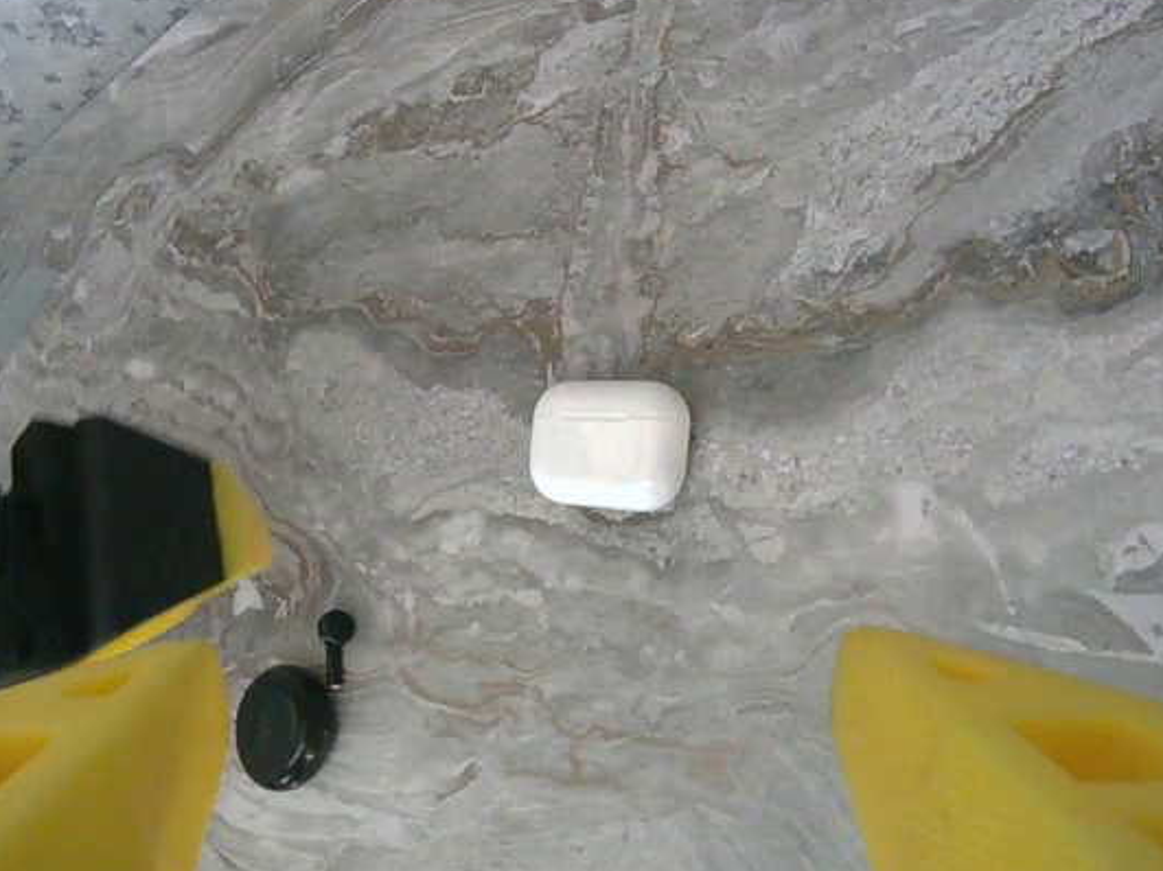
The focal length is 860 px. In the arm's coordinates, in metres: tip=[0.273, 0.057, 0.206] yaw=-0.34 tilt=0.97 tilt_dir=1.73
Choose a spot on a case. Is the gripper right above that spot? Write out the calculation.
Case: pixel (609, 447)
Going straight down, the gripper lands at: (920, 665)
Error right in the image: about -0.084 m
Error up in the image: about 0.071 m
Image right, in the arm's axes = (cos(yaw), sin(yaw)) = (cos(-0.34), sin(-0.34)) = (0.943, -0.333)
Image up, in the arm's axes = (-sin(yaw), cos(yaw)) = (0.333, 0.943)
Move = error right * image right + error up * image up = -0.084 * (0.943, -0.333) + 0.071 * (0.333, 0.943) = (-0.056, 0.095) m
Goal = tip + move = (0.273, 0.057) + (-0.056, 0.095) = (0.217, 0.152) m
Length of the move = sqrt((-0.056)^2 + 0.095^2) = 0.110 m
Lined up (within 0.02 m)? 0.110 >= 0.02, so no
